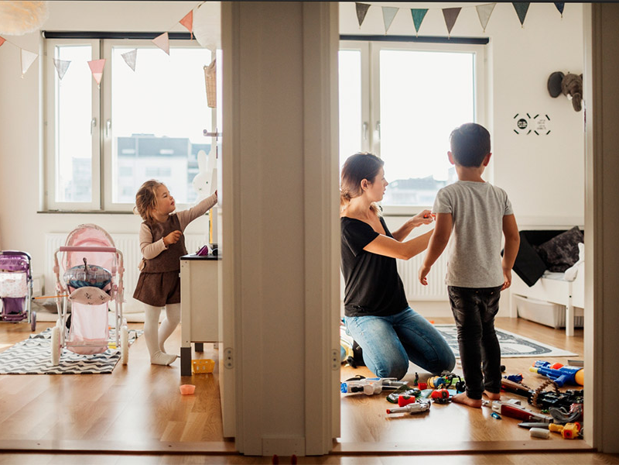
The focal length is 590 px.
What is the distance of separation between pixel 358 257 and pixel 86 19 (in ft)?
12.0

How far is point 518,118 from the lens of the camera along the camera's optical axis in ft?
17.0

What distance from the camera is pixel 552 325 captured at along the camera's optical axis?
448 centimetres

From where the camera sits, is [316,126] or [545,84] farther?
[545,84]

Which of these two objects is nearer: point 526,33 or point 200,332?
point 200,332

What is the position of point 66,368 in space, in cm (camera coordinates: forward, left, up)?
(313, 130, -73)

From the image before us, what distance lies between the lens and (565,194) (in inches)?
205

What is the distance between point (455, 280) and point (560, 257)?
2.58 m

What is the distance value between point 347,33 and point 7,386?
3.85m

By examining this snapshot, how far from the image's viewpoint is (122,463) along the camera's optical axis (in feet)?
5.89

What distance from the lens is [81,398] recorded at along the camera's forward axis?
254cm

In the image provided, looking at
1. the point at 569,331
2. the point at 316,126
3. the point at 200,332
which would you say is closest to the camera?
the point at 316,126

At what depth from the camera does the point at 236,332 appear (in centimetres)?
186

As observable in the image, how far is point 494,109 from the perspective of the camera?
5184mm

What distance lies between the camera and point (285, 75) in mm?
1851

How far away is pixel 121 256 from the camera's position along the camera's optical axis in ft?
11.2

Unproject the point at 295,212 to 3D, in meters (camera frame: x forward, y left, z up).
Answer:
(1.87, 0.04, 0.06)

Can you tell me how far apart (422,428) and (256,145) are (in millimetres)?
1176

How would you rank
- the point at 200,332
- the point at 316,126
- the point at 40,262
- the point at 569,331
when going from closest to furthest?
the point at 316,126 < the point at 200,332 < the point at 569,331 < the point at 40,262

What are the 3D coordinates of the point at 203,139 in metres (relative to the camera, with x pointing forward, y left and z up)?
(5.23, 0.95, 0.82)

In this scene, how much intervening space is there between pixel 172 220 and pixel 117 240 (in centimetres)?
176

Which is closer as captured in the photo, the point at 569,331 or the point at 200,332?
the point at 200,332

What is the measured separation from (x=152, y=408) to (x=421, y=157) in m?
3.64
